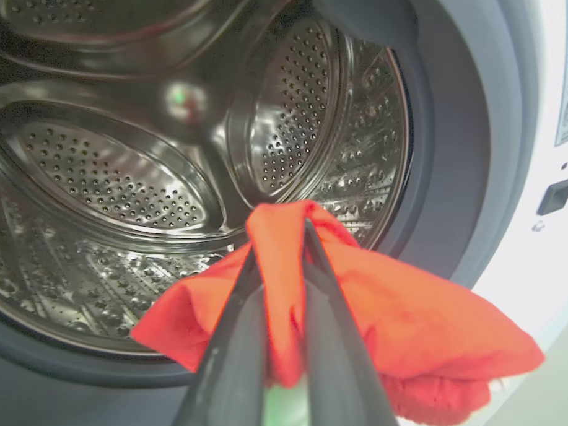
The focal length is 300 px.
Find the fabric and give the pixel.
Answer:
(381, 314)

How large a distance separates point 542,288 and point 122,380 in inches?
12.76

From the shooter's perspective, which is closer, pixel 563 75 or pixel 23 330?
pixel 563 75

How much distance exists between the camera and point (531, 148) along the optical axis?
14.4 centimetres

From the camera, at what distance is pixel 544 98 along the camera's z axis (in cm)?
12.8

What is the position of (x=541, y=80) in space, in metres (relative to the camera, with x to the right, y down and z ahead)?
(0.109, -0.056, 0.122)

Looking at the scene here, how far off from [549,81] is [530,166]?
0.148 ft

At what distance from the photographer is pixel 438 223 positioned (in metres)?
0.234

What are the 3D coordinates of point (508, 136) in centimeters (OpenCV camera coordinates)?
(11.4, -3.9, 15.0)

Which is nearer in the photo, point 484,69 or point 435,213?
point 484,69

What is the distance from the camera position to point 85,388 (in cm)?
20.1

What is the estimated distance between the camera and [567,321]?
233mm

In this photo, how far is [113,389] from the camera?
0.704ft

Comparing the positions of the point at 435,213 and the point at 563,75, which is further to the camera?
the point at 435,213

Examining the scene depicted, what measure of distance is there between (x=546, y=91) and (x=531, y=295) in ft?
0.585

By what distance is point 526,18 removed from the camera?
0.103m

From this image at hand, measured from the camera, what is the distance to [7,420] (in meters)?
0.155

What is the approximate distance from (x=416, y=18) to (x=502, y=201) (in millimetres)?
113
